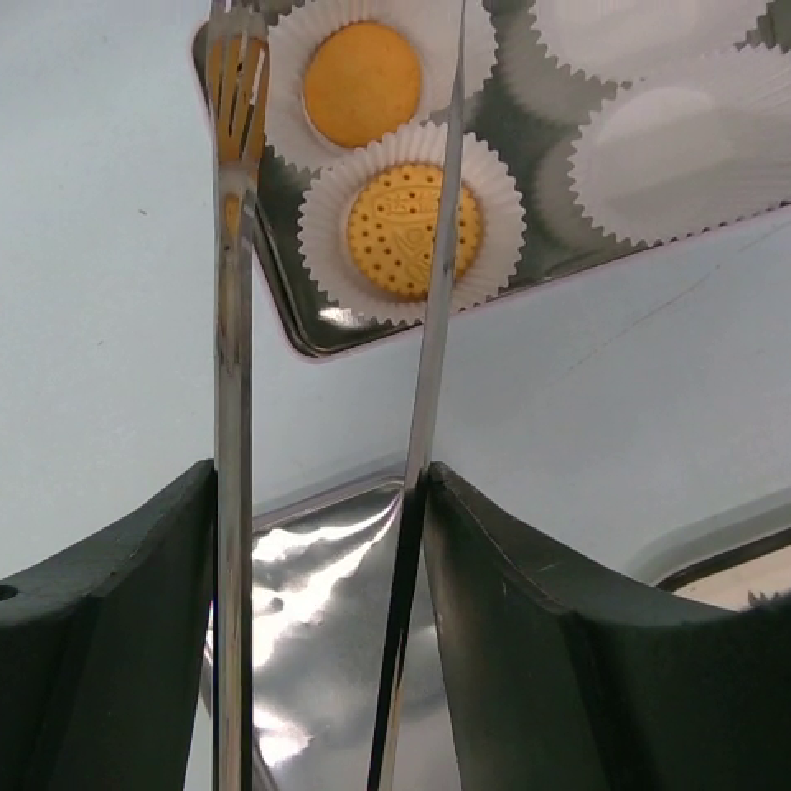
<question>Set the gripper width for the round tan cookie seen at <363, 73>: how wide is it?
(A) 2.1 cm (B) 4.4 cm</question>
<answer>(B)</answer>
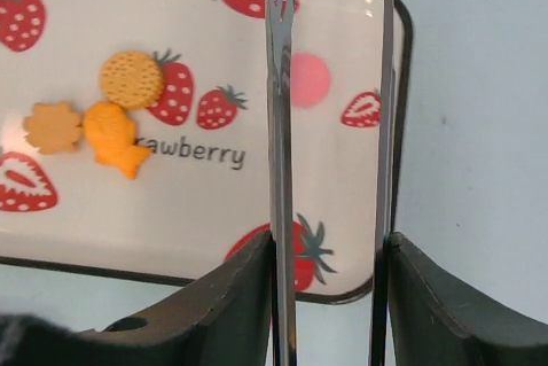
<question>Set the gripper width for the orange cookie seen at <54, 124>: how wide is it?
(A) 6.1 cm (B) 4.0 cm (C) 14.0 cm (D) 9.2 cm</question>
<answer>(B)</answer>
